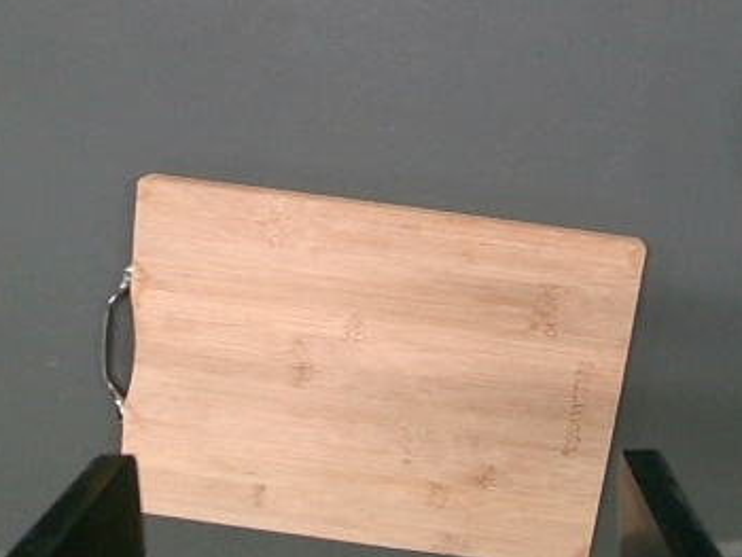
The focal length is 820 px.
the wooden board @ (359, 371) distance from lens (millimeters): 551
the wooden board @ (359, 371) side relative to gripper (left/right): left
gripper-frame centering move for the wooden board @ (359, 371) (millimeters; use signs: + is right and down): (-41, 89)
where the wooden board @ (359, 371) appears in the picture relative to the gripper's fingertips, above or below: above
